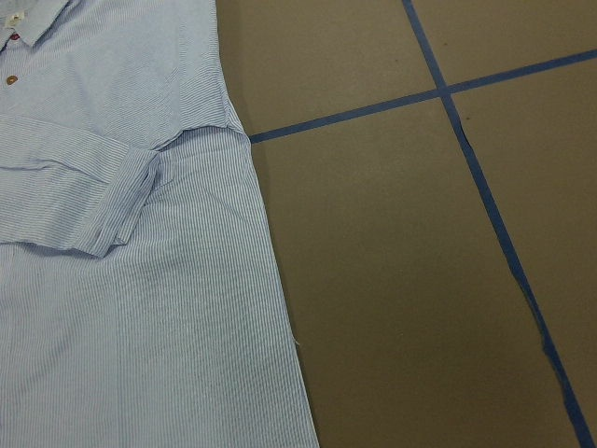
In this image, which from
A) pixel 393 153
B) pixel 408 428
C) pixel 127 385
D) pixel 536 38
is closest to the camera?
pixel 408 428

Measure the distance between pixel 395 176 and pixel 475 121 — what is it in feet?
0.32

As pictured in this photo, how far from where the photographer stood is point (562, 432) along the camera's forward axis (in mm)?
314

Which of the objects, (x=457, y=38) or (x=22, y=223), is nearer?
(x=22, y=223)

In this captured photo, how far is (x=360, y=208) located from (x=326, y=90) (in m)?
0.14

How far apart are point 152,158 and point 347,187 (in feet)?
0.65

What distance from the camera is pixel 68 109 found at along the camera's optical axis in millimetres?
487

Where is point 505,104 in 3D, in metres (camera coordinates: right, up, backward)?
(0.201, 0.116, -0.421)

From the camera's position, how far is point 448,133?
1.366ft

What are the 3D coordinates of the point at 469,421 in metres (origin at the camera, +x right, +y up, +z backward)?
(0.128, -0.150, -0.324)

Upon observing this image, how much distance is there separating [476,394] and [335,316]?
0.12 m

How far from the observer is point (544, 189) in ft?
1.26

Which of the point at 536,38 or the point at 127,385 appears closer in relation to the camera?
the point at 127,385

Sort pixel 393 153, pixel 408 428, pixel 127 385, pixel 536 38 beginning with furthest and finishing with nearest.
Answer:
pixel 536 38 → pixel 393 153 → pixel 127 385 → pixel 408 428

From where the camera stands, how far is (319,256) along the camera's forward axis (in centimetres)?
38.8

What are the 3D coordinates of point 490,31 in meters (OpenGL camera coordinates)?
(0.201, 0.202, -0.455)

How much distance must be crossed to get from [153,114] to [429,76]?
295 mm

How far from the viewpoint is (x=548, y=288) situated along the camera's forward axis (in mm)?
353

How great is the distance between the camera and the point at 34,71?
51.9 cm

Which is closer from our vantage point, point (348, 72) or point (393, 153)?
point (393, 153)

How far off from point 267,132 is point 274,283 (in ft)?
0.53

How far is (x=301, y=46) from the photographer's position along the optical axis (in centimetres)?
48.2

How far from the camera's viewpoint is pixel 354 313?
1.198 feet
